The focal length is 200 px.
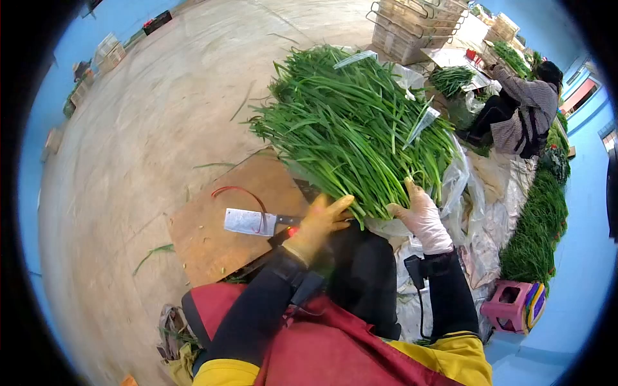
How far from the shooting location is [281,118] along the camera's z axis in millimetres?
498

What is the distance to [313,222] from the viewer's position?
0.371 meters

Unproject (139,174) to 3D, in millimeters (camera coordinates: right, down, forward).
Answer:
(-1122, -117, 822)

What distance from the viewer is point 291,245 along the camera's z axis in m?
0.349

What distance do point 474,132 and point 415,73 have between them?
911 millimetres

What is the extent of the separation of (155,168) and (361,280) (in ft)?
3.921

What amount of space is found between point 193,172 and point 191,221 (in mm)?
459

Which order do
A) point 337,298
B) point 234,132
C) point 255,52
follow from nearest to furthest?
point 337,298 → point 234,132 → point 255,52

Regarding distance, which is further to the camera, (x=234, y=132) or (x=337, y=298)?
(x=234, y=132)

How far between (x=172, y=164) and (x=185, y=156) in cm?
9.8

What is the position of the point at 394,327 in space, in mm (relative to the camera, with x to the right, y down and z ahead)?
(190, 352, 404)

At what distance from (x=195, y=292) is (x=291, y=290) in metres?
0.284

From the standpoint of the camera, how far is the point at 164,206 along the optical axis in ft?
2.567

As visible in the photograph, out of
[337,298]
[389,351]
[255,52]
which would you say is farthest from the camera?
[255,52]

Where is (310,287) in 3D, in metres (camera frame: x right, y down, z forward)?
(-0.018, 0.160, 0.311)

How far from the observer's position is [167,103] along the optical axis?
0.992 metres

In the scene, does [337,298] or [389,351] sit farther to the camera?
[337,298]

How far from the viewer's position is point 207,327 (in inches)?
12.54

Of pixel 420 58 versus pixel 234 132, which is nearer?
pixel 234 132

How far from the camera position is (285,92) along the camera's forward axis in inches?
20.67

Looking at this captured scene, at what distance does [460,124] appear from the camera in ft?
3.143

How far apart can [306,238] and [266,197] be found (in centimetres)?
28.5

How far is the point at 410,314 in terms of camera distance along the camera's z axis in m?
0.771
